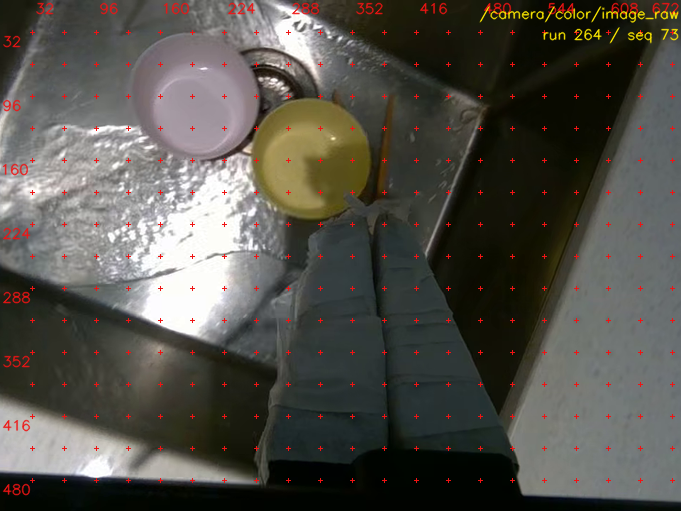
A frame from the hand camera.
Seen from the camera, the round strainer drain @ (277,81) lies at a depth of 49.3 centimetres.
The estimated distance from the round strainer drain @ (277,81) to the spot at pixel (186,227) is 18.6 centimetres.
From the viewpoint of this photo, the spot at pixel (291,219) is 50.0 centimetres away.
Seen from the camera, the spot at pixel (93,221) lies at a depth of 46.0 centimetres.
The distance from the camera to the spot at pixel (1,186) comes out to 44.2 centimetres.
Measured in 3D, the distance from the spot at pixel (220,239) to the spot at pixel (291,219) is 7.9 centimetres.
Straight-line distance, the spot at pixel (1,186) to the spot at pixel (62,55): 14.6 centimetres.
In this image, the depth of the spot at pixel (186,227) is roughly 47.8 centimetres.
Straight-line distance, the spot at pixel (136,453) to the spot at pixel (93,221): 28.2 centimetres.
